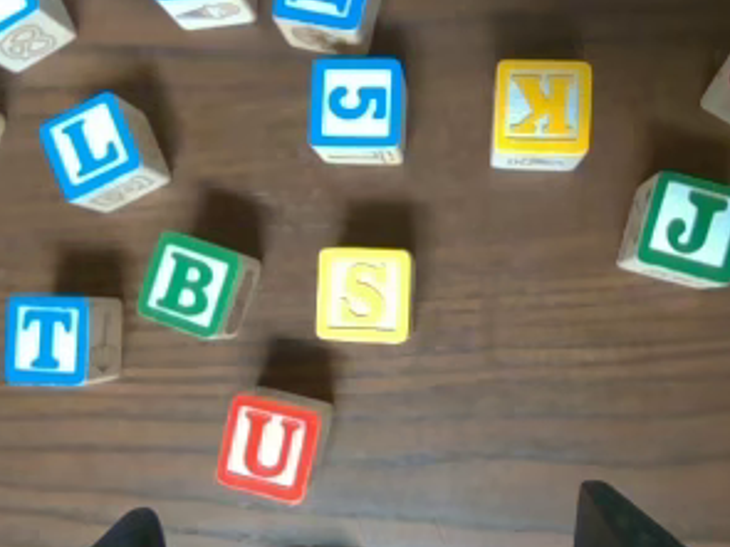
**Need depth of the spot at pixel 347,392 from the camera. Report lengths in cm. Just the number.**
29.1

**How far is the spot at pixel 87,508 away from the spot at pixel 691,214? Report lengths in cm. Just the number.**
23.7

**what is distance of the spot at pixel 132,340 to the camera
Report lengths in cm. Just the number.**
30.1

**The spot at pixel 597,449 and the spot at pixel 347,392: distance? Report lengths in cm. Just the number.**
8.9

